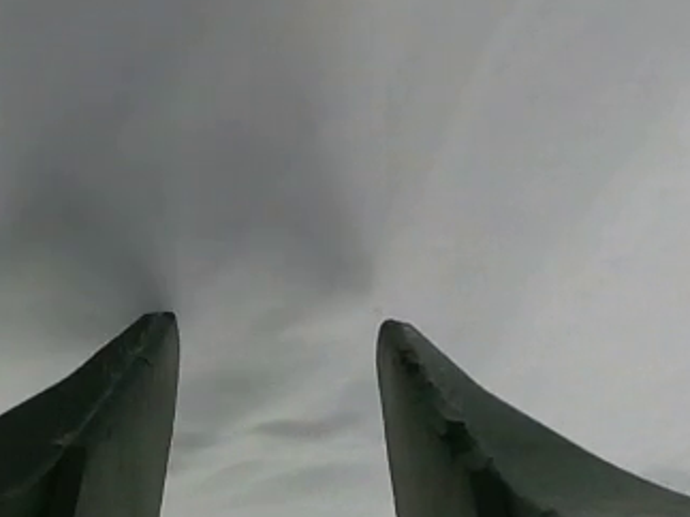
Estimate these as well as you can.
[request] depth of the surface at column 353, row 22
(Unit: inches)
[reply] ~5.1 inches
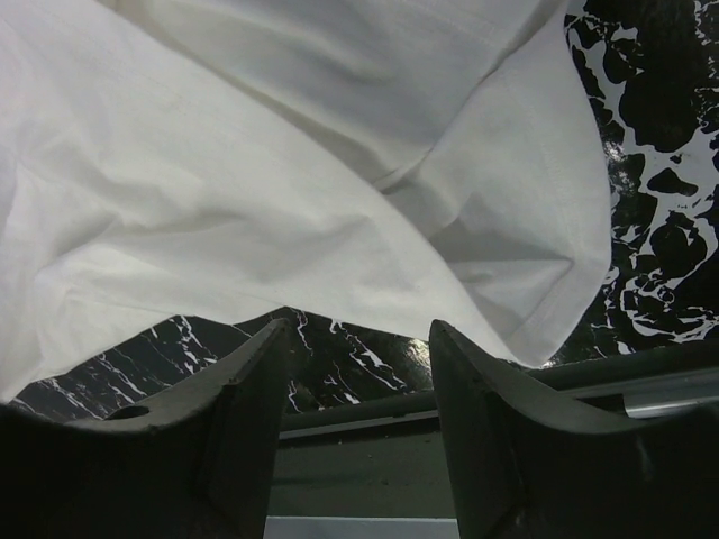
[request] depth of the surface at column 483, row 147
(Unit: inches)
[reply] ~7.1 inches
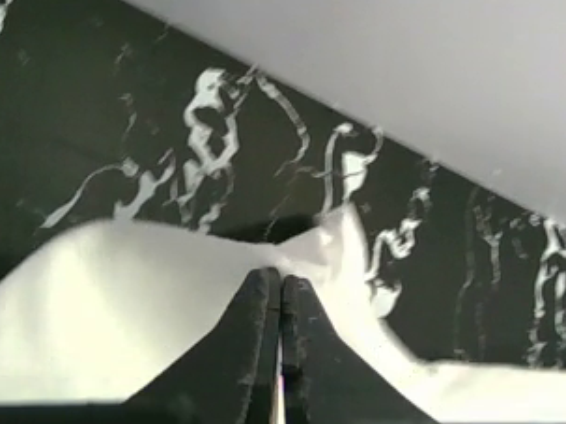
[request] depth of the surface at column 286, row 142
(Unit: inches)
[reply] ~12.6 inches
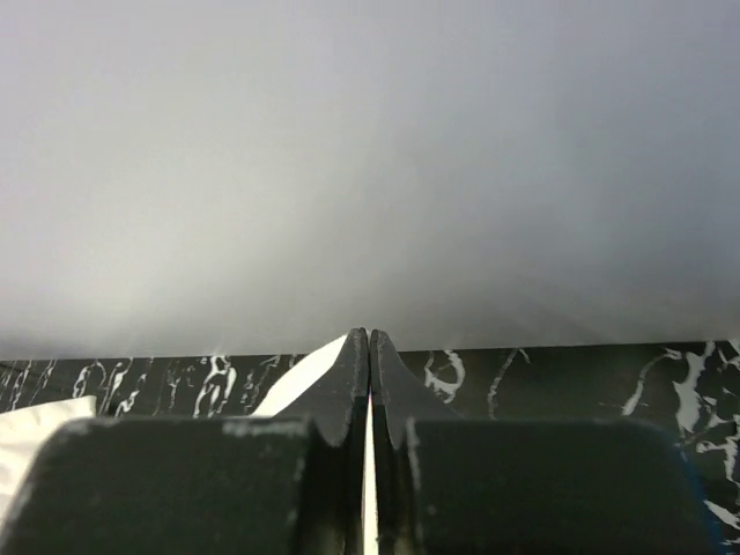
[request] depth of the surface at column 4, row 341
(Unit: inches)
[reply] ~20.7 inches
